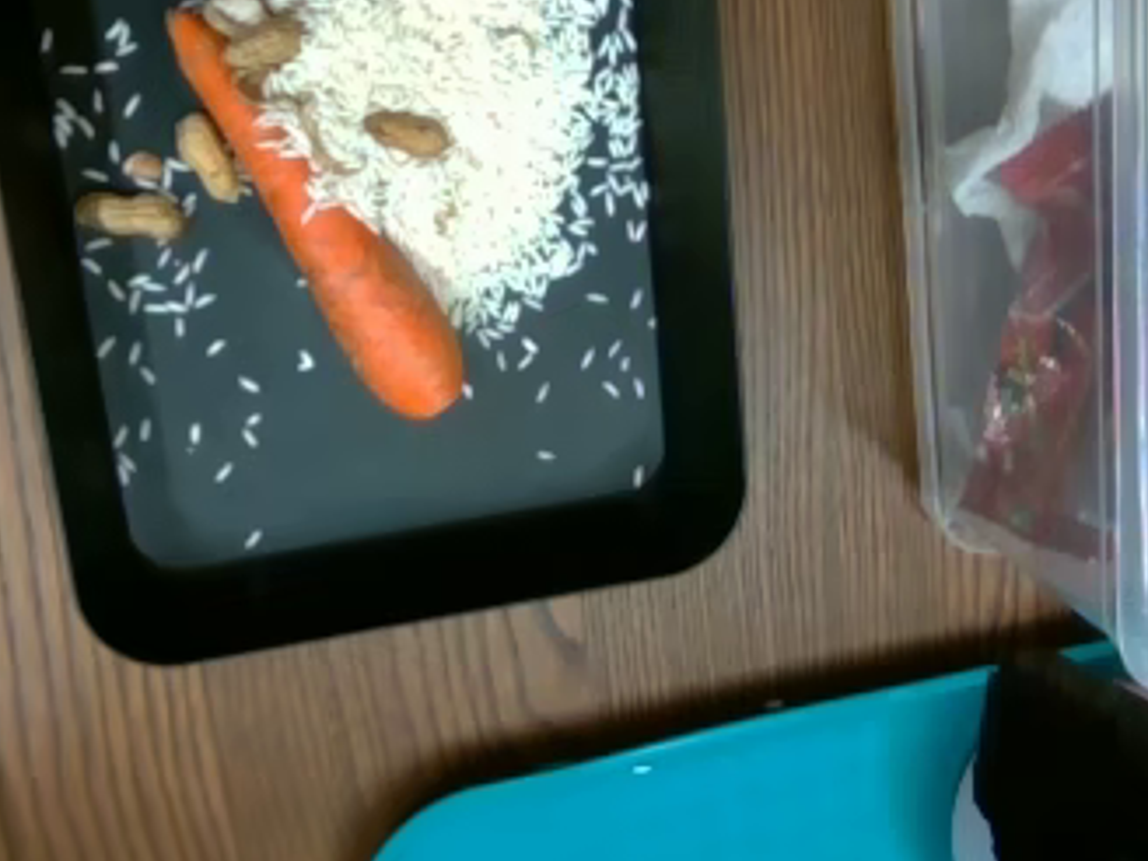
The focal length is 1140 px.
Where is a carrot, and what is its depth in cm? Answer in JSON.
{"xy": [390, 327], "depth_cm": 31.1}
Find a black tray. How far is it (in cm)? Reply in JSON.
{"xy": [383, 519], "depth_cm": 34.5}
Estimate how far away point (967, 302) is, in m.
0.349
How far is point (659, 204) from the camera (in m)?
0.340
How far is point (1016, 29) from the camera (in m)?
0.316
